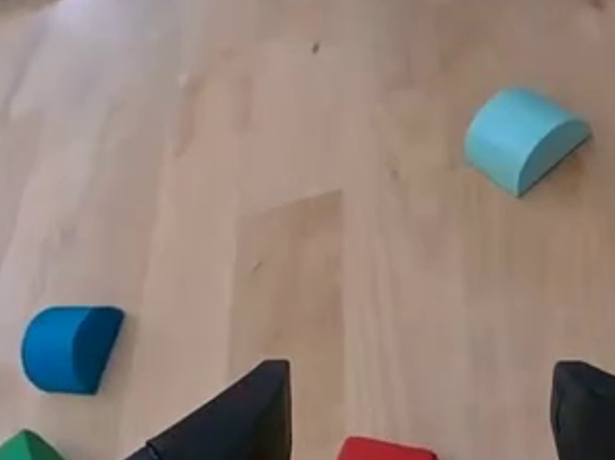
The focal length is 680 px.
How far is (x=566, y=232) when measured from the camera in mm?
223

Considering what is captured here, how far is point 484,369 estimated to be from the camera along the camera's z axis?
209mm

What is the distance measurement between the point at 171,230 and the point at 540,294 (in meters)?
0.169

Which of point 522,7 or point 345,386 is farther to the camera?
point 522,7

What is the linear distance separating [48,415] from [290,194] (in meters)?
0.136

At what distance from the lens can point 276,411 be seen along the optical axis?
8.9 cm

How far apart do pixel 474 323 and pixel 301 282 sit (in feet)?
0.238

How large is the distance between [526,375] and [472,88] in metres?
0.129

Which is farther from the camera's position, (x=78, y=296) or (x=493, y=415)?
(x=78, y=296)

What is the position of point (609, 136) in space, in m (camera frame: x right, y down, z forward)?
(0.108, -0.033, 0.236)

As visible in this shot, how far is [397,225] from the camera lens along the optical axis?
257 mm

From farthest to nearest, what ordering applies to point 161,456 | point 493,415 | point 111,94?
point 111,94 → point 493,415 → point 161,456

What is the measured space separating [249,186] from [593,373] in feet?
0.730

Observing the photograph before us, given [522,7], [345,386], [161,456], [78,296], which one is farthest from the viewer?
[78,296]

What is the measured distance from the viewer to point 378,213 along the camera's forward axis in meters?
0.264

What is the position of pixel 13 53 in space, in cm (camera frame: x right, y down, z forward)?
(-19.7, -11.8, 48.1)

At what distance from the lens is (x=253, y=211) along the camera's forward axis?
0.295 meters

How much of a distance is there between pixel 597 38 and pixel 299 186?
13.3cm

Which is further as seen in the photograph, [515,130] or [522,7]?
[522,7]

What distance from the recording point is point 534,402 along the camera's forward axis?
7.71 inches

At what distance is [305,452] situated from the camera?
0.221m

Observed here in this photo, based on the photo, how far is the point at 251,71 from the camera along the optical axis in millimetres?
352

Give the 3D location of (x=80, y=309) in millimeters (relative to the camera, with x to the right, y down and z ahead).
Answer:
(-94, 34, 287)
